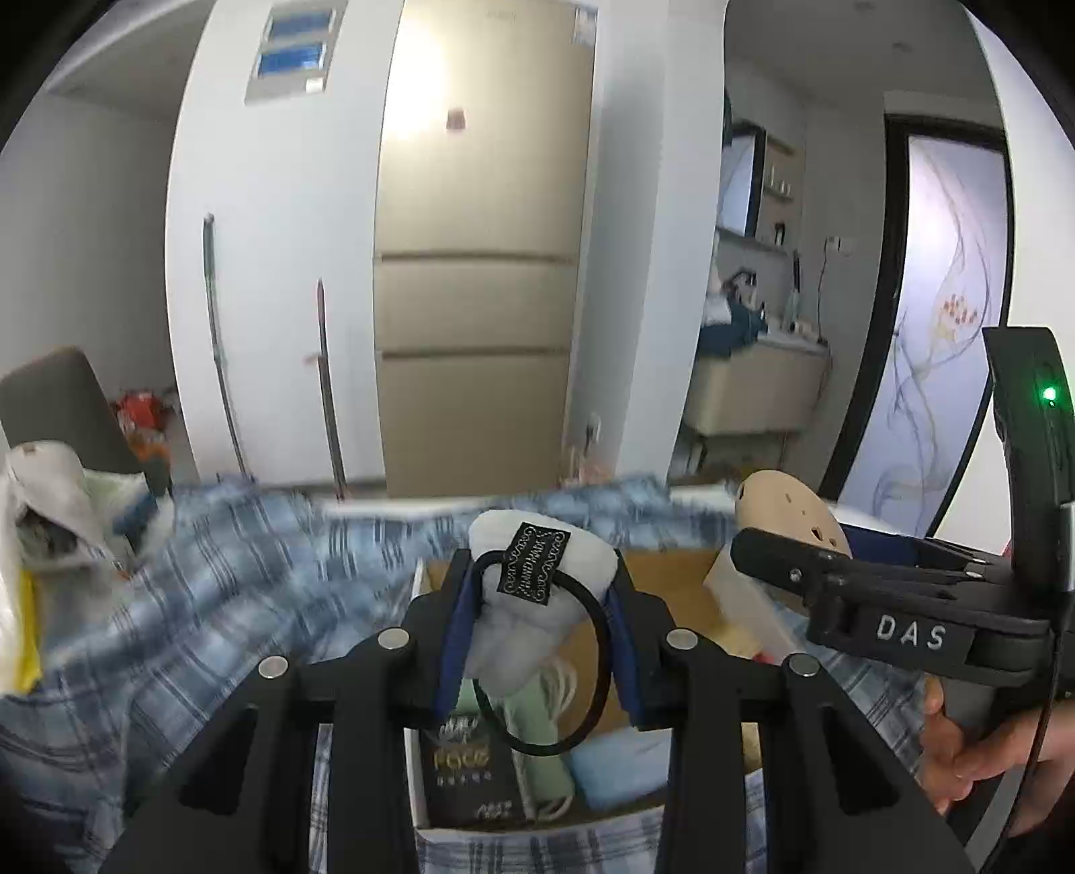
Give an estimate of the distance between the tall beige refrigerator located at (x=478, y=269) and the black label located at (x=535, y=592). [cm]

About 97.9 cm apart.

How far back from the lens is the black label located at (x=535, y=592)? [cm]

Roughly 10.4 cm from the viewpoint.

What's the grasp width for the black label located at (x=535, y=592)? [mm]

Around 15 mm across.

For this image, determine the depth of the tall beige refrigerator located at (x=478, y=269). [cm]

Maybe 94.0 cm.

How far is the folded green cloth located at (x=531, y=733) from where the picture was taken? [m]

Roughly 0.179 m from the viewpoint.

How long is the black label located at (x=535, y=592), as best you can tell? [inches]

around 0.8 in

